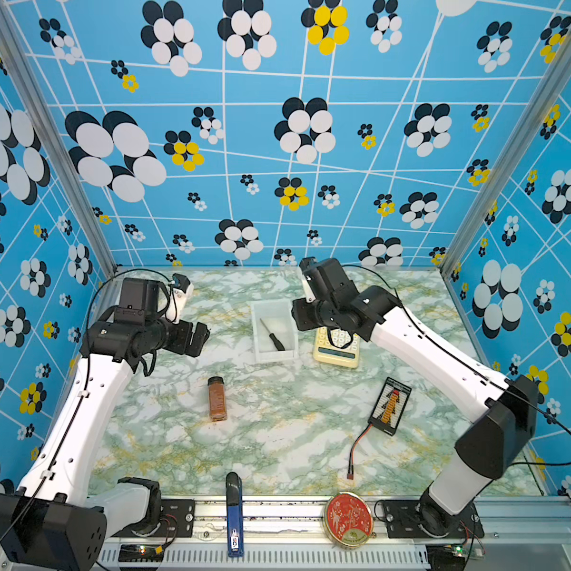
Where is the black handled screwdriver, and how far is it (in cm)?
(278, 344), 101.8 cm
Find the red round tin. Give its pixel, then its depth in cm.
(349, 517), 71.8 cm
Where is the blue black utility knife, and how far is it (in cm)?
(233, 484), 75.9 cm
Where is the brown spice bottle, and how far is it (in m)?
(217, 388), 0.910 m
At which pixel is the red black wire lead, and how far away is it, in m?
(351, 473), 0.809 m
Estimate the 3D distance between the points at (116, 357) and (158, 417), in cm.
47.9
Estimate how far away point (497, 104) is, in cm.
84.7
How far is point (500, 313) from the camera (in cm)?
99.8
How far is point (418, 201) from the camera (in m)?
1.06
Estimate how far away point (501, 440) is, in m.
0.43
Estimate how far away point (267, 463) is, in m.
0.83
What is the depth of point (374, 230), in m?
1.14
